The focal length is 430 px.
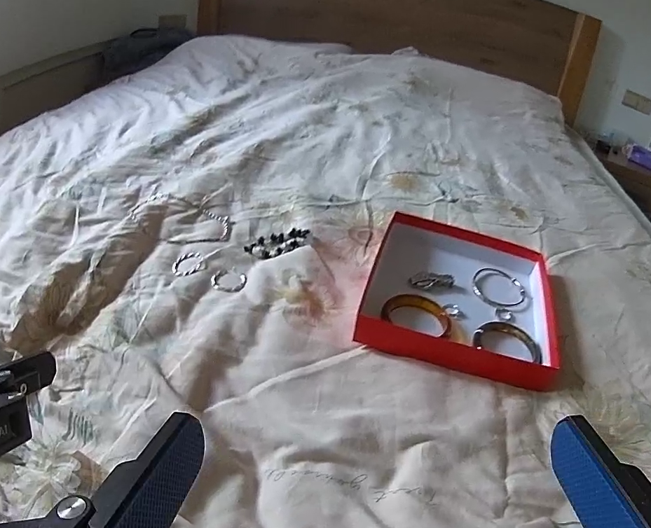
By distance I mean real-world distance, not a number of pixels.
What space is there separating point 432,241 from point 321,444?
32.2 centimetres

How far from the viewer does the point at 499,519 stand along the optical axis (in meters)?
0.265

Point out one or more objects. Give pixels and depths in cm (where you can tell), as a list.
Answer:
- silver hoop [499, 286]
- silver chain [225, 229]
- brown bangle [508, 342]
- dark bead bracelet [280, 242]
- nightstand [641, 183]: 148.1 cm
- amber bangle [424, 314]

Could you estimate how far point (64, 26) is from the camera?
148.2 centimetres

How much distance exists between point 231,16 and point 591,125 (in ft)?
6.052

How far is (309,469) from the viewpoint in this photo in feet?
1.002

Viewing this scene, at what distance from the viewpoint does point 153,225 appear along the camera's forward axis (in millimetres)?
551

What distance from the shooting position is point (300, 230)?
1.859 feet

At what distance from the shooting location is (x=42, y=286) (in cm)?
41.1

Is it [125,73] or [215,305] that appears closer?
[215,305]

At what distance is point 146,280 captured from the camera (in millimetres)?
479

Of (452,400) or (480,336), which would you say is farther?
(480,336)

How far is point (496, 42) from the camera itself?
5.365 feet

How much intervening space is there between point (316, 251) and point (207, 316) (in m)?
0.159

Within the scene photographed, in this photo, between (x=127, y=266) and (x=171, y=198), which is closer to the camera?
(x=127, y=266)

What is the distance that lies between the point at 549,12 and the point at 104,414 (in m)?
2.071

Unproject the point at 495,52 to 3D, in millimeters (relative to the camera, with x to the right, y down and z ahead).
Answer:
(723, -965, 1658)

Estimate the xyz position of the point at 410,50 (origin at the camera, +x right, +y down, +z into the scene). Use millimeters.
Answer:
(350, -951, 1716)
